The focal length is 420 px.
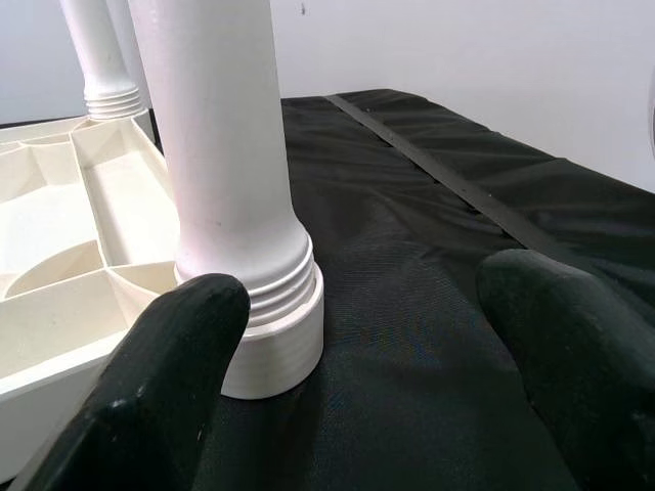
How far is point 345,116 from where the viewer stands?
0.57 meters

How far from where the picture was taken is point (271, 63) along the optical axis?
108 mm

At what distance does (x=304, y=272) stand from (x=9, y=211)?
26.7 centimetres

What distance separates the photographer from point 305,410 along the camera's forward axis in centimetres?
14.5

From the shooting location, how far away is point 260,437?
0.444 ft

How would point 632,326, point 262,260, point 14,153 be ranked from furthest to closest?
1. point 14,153
2. point 262,260
3. point 632,326

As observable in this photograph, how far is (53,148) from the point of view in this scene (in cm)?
31.4

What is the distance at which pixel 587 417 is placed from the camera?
0.208 ft

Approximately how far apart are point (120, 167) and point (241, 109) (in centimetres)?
30.4

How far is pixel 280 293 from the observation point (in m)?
0.13

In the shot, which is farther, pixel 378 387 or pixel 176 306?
pixel 378 387

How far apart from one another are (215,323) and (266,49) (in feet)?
0.23

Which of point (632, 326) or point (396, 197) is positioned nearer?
point (632, 326)

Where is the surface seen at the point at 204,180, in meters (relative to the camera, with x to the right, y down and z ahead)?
(-0.033, -0.016, 0.110)

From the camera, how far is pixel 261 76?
4.15 inches

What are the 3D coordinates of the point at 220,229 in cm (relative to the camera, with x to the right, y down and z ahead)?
(-3.0, -0.3, 11.8)

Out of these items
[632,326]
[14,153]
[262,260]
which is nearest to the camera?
[632,326]

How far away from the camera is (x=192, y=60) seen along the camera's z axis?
0.10 m

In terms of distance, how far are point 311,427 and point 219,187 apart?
85 millimetres

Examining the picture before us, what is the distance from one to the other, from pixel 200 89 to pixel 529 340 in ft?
0.30

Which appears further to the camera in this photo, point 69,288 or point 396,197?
point 396,197

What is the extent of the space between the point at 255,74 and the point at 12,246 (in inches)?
9.19

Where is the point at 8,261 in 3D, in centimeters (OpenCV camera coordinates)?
(-18.3, 1.2, 23.7)
